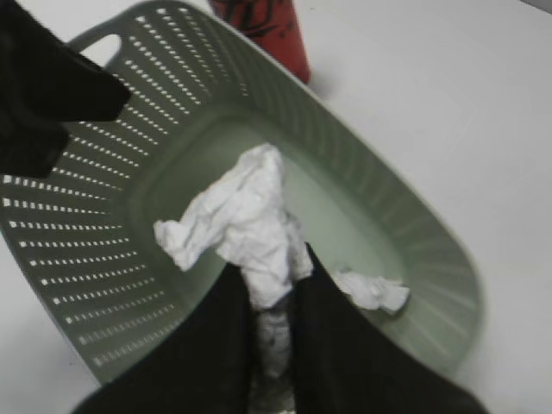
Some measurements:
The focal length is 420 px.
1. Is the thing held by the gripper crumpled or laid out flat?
It is crumpled.
2. Find the distance between the crumpled white tissue wad located at (247, 228) and the camera. Reply in plain English.
The crumpled white tissue wad located at (247, 228) appears at a camera distance of 10.8 cm.
3. I'm trying to figure out if pixel (325, 55) or pixel (130, 212) is closer to the camera. Which? Reply in plain English.
Between pixel (325, 55) and pixel (130, 212), the one more in the foreground is pixel (130, 212).
4. ok so pixel (265, 260) and pixel (145, 49), which one is further away from the camera in this shot
Reply in plain English.
Between pixel (265, 260) and pixel (145, 49), the more distant from the lens is pixel (145, 49).
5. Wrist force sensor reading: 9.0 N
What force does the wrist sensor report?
9.0 N
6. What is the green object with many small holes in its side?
A basket
7. Compute the depth of pixel (342, 388) in camera coordinates. Reply in plain English.
Relative to the camera, pixel (342, 388) sits at a depth of 5.9 cm.
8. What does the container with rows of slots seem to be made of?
Plastic
